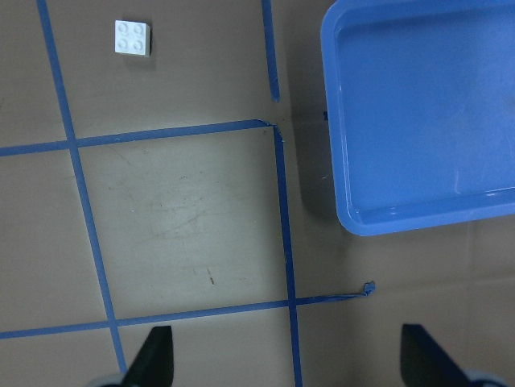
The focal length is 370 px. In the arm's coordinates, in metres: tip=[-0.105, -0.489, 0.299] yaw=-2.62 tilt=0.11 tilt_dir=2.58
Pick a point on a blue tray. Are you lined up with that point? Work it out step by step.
Blue tray: pixel (419, 72)
Going straight down, the gripper lands at: (258, 190)
Offset right in the picture ≈ 0.191 m
Offset up in the picture ≈ 0.134 m
Picture right, in the arm's axes = (cos(yaw), sin(yaw)) = (cos(-2.62), sin(-2.62)) = (-0.867, -0.498)
Picture up, in the arm's axes = (-sin(yaw), cos(yaw)) = (0.498, -0.867)
Move = offset right × picture right + offset up × picture up = 0.191 × (-0.867, -0.498) + 0.134 × (0.498, -0.867) = (-0.099, -0.211) m
Goal = tip + move = (-0.105, -0.489) + (-0.099, -0.211) = (-0.204, -0.700) m
Distance to move = √((-0.099)² + (-0.211)²) = 0.233 m
Lined up (within 0.02 m)? 0.233 ≥ 0.02, so no
